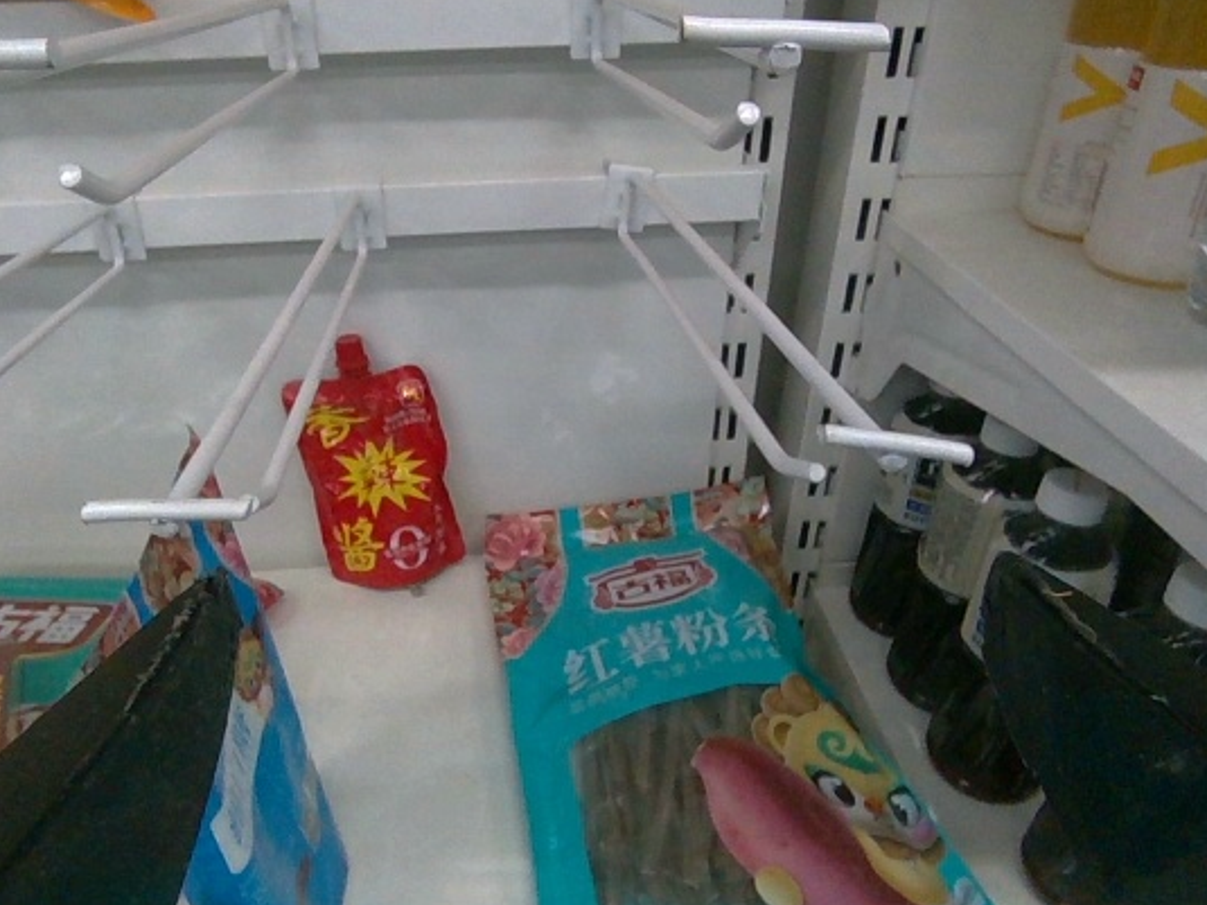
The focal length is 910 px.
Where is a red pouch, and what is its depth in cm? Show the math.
Pixel: (375, 445)
Edges: (309, 478), (445, 444)
Size in the image = sqrt((445 - 309)^2 + (478 - 444)^2) = 140 px
True size ≈ 9.1 cm
Distance from the camera = focal length * true size / size in the image = 910 * 9.1 / 140 = 59.1 cm
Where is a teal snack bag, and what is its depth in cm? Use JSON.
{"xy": [700, 788], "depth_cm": 42.8}
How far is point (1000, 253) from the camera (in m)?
0.487
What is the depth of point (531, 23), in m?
0.447
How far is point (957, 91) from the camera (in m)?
0.519
